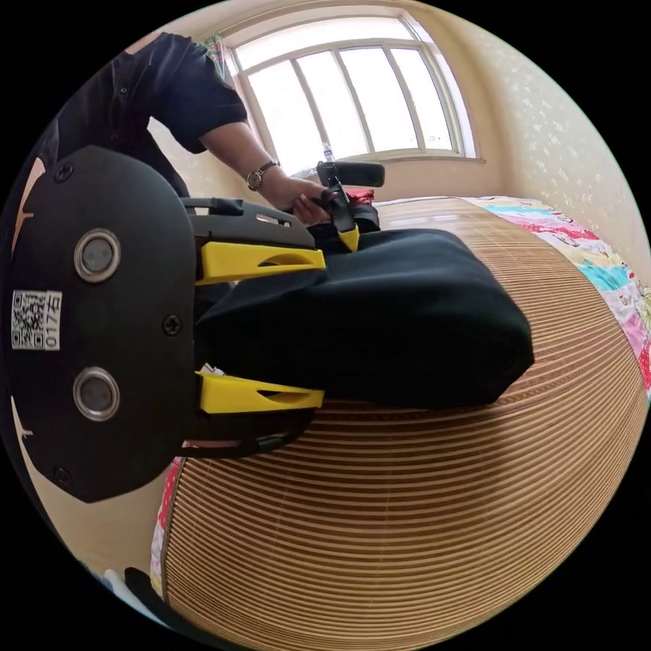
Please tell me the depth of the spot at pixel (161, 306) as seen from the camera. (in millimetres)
The camera is 41 mm from the spot at pixel (161, 306).
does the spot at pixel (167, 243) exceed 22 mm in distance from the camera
yes
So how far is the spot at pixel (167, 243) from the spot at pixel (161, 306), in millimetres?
Estimated: 18 mm.
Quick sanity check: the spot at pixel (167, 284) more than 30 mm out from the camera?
yes
